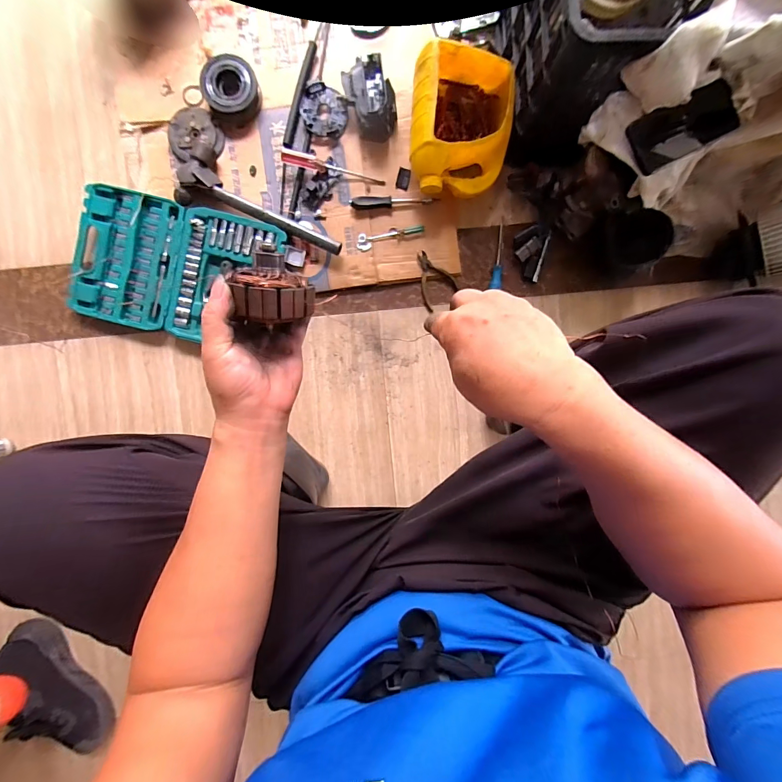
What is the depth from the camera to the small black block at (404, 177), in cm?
69.9
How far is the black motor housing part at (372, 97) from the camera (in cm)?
66.2
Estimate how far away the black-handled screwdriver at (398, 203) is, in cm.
69.3
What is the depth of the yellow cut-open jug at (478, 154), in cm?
64.0
